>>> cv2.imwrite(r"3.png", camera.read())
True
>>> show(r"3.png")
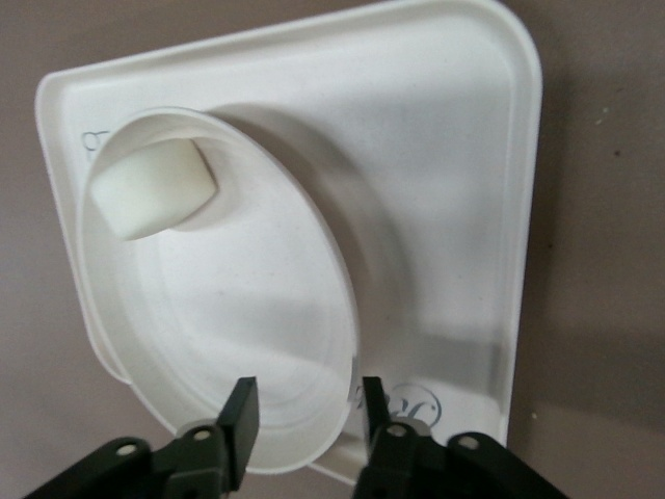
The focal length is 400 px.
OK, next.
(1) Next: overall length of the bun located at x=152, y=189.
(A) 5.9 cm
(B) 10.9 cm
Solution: A
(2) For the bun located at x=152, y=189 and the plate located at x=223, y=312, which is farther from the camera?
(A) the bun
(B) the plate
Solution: B
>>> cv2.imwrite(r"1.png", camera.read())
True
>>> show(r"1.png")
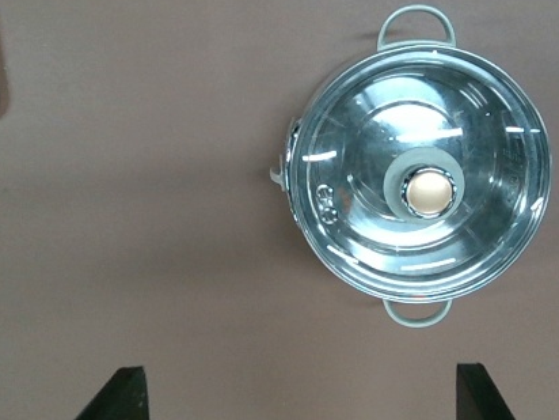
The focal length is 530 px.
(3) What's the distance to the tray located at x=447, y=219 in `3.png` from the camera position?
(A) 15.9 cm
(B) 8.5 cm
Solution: A
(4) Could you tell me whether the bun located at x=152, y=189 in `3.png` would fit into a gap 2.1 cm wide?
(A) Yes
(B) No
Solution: B
